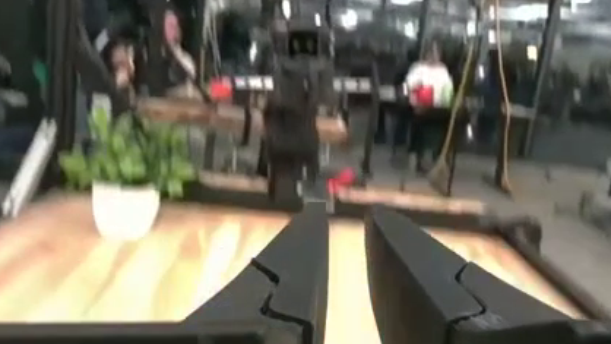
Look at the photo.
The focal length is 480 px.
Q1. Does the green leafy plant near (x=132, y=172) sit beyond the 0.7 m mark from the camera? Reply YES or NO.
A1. NO

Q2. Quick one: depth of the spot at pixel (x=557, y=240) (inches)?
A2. I'd estimate 126.6 in.

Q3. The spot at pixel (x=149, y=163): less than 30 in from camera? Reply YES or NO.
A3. YES

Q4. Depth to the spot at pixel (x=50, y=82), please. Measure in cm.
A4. It's 70.8 cm away.

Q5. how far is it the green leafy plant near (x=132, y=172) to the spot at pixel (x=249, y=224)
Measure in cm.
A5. ~21.4 cm

